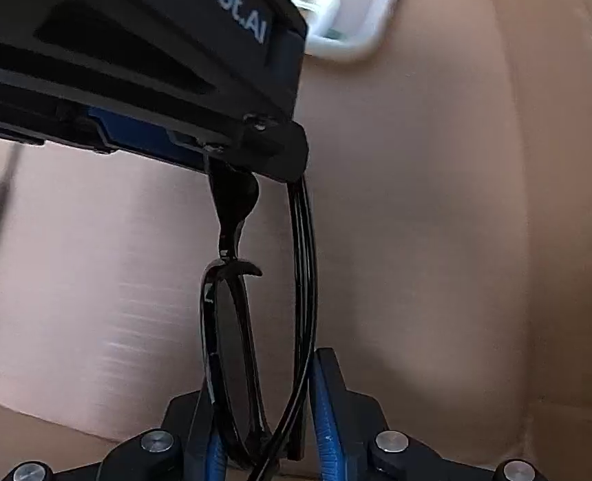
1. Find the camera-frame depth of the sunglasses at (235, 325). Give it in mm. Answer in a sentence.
The estimated depth of the sunglasses at (235, 325) from the camera is 97 millimeters.
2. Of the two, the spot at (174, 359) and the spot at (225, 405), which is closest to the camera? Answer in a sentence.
Looking at the spot at (174, 359) and the spot at (225, 405), the camera sits closer to the spot at (225, 405).
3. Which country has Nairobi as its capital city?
Nairobi is the capital of Kenya.
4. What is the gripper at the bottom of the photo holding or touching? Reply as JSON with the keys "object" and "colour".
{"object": "glasses", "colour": "black"}
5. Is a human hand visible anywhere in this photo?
No, there's no hand visible.
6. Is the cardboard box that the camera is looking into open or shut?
The cardboard box is open.
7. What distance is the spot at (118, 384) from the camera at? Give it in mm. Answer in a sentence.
The spot at (118, 384) has a depth from the camera of 148 millimeters.
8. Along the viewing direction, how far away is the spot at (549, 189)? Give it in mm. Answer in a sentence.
The distance from the camera to the spot at (549, 189) is 130 millimeters.
